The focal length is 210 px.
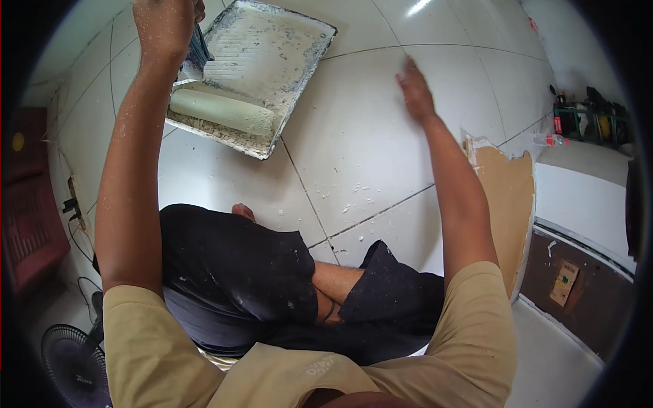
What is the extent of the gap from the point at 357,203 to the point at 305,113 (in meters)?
0.24

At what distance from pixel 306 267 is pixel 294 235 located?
0.229 ft

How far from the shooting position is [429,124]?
40.6 centimetres

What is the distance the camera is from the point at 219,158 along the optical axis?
408mm

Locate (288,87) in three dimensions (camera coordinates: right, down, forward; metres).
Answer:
(-0.072, -0.255, 0.380)

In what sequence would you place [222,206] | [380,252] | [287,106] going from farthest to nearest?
1. [380,252]
2. [222,206]
3. [287,106]

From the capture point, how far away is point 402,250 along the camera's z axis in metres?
0.56

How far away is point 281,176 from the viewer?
444mm

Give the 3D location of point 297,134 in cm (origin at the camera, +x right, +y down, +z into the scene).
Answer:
(-5.6, -16.2, 42.9)

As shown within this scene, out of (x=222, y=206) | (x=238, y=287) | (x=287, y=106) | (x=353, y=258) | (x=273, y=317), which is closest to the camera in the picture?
(x=238, y=287)

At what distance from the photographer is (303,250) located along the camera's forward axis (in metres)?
0.42

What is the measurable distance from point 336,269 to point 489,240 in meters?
0.33

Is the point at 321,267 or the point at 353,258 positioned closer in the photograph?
the point at 321,267

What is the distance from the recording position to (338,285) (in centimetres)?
44.0

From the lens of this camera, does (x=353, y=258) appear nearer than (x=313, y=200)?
No

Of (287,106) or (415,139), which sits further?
(415,139)

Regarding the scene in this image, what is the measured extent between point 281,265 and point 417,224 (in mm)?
392

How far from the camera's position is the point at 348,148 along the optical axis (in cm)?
46.0

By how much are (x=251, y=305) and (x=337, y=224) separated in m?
0.28

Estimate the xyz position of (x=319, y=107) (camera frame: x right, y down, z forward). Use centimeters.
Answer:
(-0.7, -22.4, 42.4)

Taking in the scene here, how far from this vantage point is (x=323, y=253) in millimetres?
511

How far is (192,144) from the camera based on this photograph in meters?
0.39

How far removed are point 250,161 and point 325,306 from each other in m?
0.36
